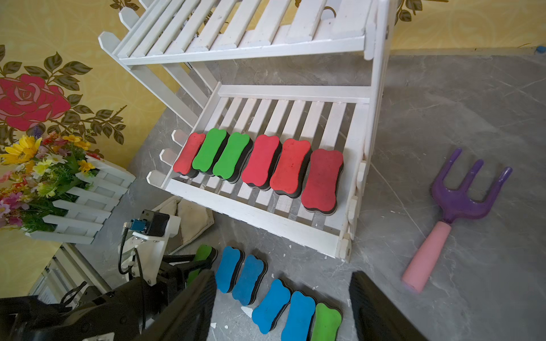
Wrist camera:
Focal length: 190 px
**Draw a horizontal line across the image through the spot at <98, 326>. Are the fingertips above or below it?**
Above.

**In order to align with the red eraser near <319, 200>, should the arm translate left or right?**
Right.

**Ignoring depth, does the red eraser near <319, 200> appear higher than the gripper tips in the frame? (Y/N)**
Y.

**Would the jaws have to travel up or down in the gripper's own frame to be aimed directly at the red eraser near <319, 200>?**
Down.

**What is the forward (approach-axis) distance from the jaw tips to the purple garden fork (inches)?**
Around 7.0 inches.

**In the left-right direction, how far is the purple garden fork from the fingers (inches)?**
10.5 inches to the right.

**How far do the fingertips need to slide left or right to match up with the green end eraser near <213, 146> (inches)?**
4.1 inches to the left.

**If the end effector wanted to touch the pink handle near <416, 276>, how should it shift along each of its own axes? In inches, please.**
7.3 inches to the right, 5.9 inches down, 4.5 inches forward.

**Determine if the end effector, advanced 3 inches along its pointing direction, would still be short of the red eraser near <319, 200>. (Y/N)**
Y.

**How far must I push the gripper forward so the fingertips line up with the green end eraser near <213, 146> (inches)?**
Around 8.7 inches.

